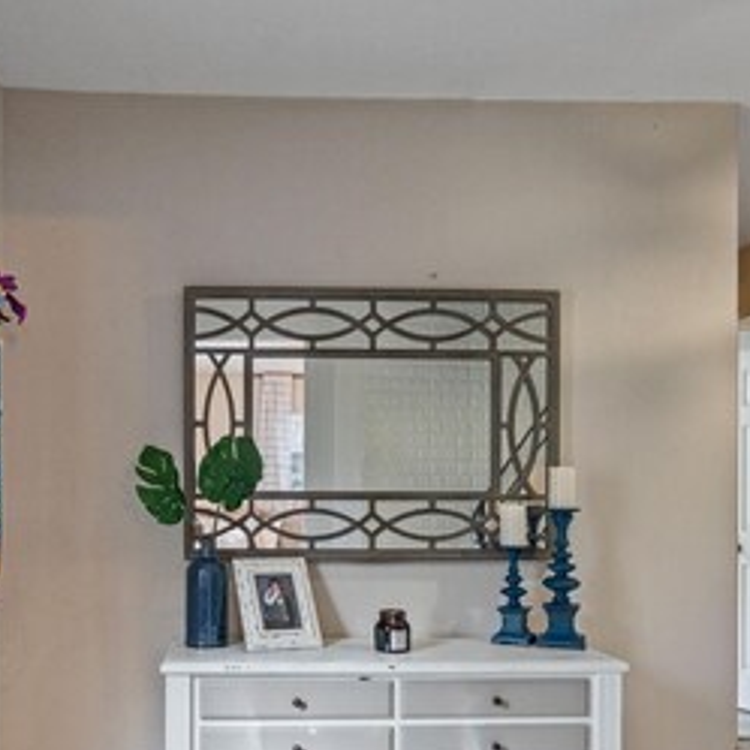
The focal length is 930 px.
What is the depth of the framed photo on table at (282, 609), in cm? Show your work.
Endpoints: (277, 557), (277, 649)
Physical size: about 26.9 cm
Apparent size = 649 - 557 = 92 px
Distance = focal length * physical size / apparent size = 930 * 26.9 / 92 = 271.9 cm
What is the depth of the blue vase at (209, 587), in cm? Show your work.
Endpoints: (207, 540), (206, 649)
Physical size: about 31.4 cm
Apparent size = sqrt((207 - 206)^2 + (649 - 540)^2) = 109 px
Distance = focal length * physical size / apparent size = 930 * 31.4 / 109 = 267.9 cm
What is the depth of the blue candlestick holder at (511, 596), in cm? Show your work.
Endpoints: (524, 549), (510, 646)
Physical size: about 29.0 cm
Apparent size = sqrt((524 - 510)^2 + (646 - 549)^2) = 98 px
Distance = focal length * physical size / apparent size = 930 * 29.0 / 98 = 275.2 cm
